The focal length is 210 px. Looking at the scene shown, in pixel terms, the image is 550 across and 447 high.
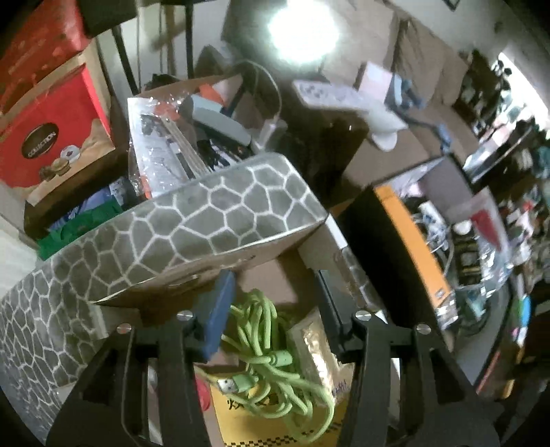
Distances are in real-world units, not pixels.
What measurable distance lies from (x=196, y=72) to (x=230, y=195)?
0.82m

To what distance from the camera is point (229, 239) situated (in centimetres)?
19.2

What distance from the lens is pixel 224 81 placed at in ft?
1.68

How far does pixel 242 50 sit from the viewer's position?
54.9 cm

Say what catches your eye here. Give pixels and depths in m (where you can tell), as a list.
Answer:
- green cable [268,364]
- gold packet [313,347]: 0.120 m

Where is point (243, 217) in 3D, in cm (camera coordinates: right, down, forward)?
(-2.8, -0.4, 20.3)

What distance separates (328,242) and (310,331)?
0.06 metres

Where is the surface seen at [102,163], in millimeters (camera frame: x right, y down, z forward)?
(-426, -146, 389)

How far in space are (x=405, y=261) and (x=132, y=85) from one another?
2.708ft

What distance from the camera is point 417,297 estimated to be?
0.16 meters

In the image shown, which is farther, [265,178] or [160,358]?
[265,178]

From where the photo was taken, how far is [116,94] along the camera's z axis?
528 millimetres

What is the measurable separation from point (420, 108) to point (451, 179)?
90.3cm

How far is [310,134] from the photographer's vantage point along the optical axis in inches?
14.72

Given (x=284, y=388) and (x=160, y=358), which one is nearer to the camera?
(x=160, y=358)

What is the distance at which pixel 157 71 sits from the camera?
2.030 ft

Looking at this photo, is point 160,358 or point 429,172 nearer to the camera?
point 160,358

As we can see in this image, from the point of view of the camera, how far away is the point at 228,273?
0.11 m
